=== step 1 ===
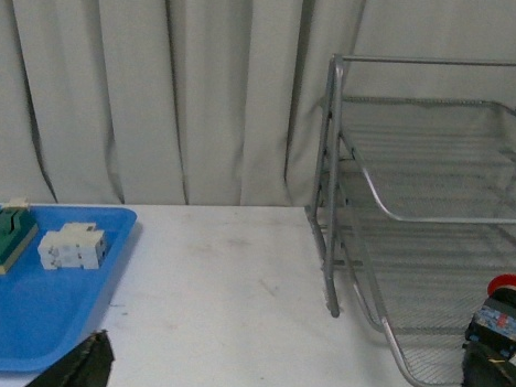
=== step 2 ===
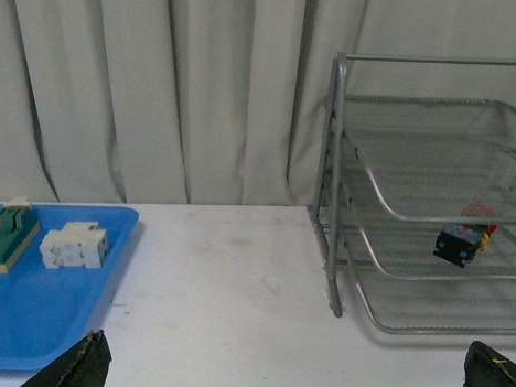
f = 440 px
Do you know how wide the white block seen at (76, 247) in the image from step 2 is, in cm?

8.5 centimeters.

